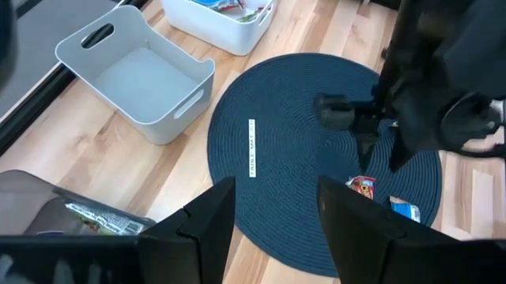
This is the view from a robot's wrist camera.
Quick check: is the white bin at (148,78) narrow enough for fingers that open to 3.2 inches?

no

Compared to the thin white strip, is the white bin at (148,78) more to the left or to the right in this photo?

left

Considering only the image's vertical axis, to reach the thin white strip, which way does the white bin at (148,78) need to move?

down

